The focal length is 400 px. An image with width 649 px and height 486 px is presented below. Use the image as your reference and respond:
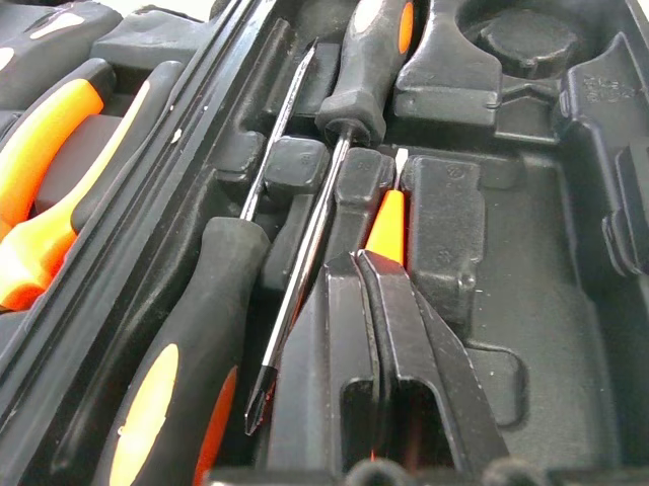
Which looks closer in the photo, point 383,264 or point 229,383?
point 229,383

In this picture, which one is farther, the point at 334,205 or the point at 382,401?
the point at 334,205

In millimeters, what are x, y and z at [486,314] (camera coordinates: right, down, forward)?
(46, 20, 116)

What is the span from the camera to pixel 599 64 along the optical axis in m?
0.138

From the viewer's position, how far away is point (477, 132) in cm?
13.9

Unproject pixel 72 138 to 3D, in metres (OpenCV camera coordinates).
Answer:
(-0.094, -0.040, 0.149)

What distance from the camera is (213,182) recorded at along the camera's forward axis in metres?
0.128

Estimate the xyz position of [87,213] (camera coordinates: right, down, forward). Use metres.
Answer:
(-0.071, -0.010, 0.118)

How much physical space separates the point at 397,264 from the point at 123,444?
83mm

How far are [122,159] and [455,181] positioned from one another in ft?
0.339

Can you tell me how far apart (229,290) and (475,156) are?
0.098 m

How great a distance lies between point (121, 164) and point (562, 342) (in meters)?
0.141

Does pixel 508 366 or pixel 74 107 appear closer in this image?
pixel 508 366

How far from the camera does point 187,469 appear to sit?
8.5 centimetres

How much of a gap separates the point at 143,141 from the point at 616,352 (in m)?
0.150

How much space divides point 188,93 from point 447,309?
112 mm

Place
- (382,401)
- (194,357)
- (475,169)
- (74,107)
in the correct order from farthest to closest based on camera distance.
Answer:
(74,107), (475,169), (194,357), (382,401)

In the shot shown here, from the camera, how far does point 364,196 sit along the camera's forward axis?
4.62 inches

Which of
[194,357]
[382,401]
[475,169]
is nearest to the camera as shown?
[382,401]

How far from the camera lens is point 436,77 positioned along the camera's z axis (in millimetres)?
141

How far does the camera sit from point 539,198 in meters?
0.133

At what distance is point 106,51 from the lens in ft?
0.555

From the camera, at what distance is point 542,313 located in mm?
114
